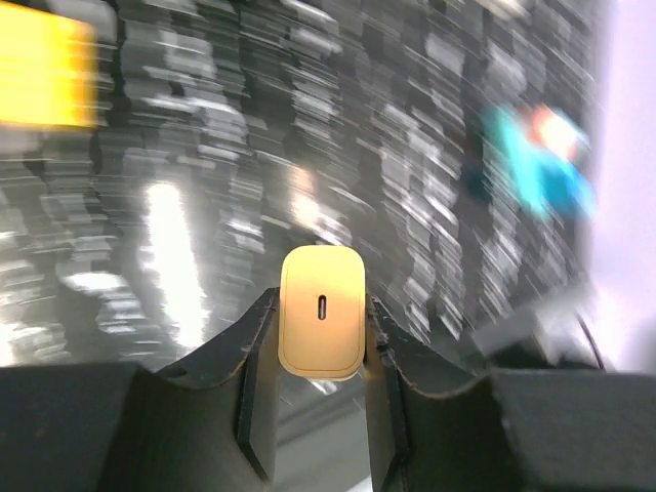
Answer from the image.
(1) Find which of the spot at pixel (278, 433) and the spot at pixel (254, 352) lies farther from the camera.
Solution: The spot at pixel (278, 433)
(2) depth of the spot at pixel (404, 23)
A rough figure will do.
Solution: 17 inches
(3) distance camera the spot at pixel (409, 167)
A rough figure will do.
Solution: 19 inches
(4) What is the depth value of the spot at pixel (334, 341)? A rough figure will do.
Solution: 5 inches
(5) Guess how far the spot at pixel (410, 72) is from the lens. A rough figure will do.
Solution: 18 inches
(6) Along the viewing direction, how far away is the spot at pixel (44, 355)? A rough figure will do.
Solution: 12 inches
